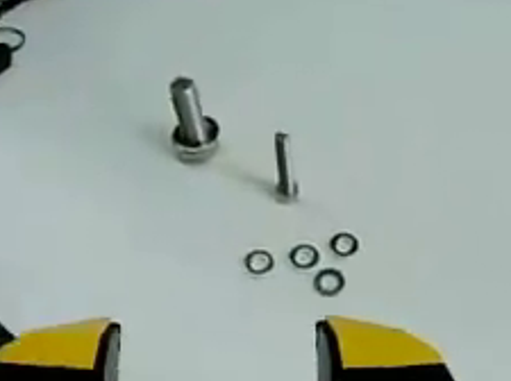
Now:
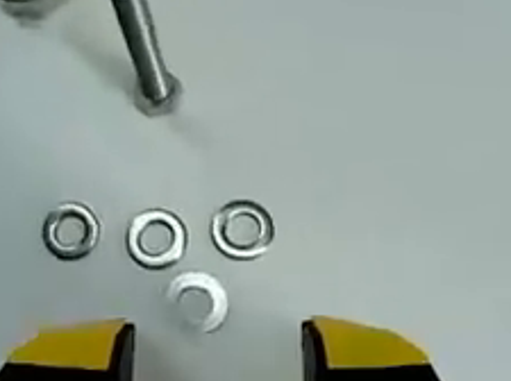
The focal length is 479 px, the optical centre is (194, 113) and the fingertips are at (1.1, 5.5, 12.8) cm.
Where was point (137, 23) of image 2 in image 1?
[285, 159]
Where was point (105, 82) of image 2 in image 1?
[255, 192]
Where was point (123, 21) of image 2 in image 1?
[279, 159]
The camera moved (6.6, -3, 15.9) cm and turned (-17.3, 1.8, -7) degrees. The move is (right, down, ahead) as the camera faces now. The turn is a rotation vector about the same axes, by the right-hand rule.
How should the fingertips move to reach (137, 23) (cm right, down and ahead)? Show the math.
In image 1: (285, 159)
Lens distortion: small
With the camera's turn undone = (285, 159) rotated by (17.3, -1.8, 7) degrees = (273, 23)
Parallax in x = 273 - 137 = 136 px
Pixels from centre = 273 - 194 = 79 px
Depth = (focal length * move right - pixels from centre * move ahead) / parallax = (479 * 6.6 - 79 * 15.9) / 136 = (3161.4 - 1256.1) / 136 = 1905.3 / 136 = 14.0 cm
Right of the camera = (x - centre x) * depth / focal length = (137 - 194) * 14.0 / 479 = -1.7 cm
Down from the camera = (y - centre y) * depth / focal length = (23 - 113) * 14.0 / 479 = -2.6 cm
Offset = (right, down, depth) - fingertips = (-1.7, -2.6, 14.0) - (1.1, 5.5, 12.8) = (-2.8, -8.1, 1.2) cm
Would closing now pinch that exact spot? no
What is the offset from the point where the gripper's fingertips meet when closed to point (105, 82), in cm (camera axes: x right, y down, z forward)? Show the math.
In image 1: (255, 192)
Lens distortion: small
With the camera's turn undone = (255, 192) rotated by (17.3, -1.8, 7) degrees = (238, 52)
Parallax in x = 238 - 105 = 133 px
Pixels from centre = 238 - 194 = 44 px
Depth = (focal length * move right - pixels from centre * move ahead) / parallax = (479 * 6.6 - 44 * 15.9) / 133 = (3161.4 - 699.6) / 133 = 2461.8 / 133 = 18.5 cm
Right of the camera = (x - centre x) * depth / focal length = (105 - 194) * 18.5 / 479 = -3.4 cm
Down from the camera = (y - centre y) * depth / focal length = (82 - 113) * 18.5 / 479 = -1.2 cm
Offset = (right, down, depth) - fingertips = (-3.4, -1.2, 18.5) - (1.1, 5.5, 12.8) = (-4.5, -6.7, 5.7) cm
Would closing now pinch that exact spot? no
